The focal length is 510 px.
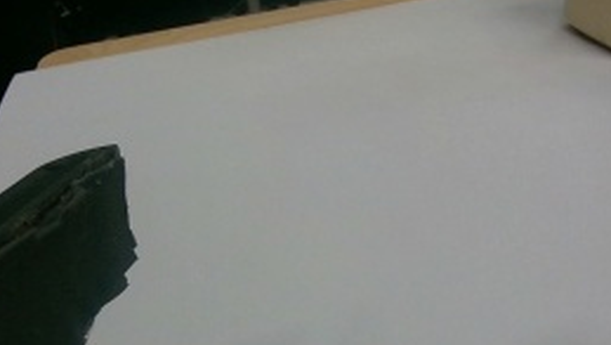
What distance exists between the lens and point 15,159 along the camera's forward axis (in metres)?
0.304

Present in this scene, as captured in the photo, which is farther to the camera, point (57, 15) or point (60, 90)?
point (57, 15)

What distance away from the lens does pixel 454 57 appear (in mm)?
357

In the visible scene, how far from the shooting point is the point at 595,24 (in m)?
0.340

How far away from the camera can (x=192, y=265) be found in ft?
0.728

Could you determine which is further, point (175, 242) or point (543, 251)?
point (175, 242)

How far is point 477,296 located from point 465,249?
24 millimetres

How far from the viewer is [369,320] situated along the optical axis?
19.0 cm

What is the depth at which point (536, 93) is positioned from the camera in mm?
306

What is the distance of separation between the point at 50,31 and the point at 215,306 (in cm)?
134.2

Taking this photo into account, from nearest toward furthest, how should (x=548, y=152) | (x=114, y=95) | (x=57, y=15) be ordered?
1. (x=548, y=152)
2. (x=114, y=95)
3. (x=57, y=15)

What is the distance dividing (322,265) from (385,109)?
0.422ft

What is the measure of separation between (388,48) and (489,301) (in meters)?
0.237

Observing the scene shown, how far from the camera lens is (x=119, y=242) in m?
0.086

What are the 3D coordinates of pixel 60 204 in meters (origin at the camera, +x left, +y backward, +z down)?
(0.034, -0.072, 0.004)

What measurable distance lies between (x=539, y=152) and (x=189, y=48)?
28.0 centimetres

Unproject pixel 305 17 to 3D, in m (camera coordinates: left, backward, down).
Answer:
(-0.001, -0.502, -0.153)

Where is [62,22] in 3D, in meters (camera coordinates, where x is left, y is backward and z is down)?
(0.715, -1.529, -0.444)

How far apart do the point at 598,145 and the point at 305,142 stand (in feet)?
0.509

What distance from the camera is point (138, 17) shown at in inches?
69.40

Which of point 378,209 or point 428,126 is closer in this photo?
point 378,209

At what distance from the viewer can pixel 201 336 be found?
7.58 inches

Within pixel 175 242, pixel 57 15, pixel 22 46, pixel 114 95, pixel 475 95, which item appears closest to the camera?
pixel 175 242
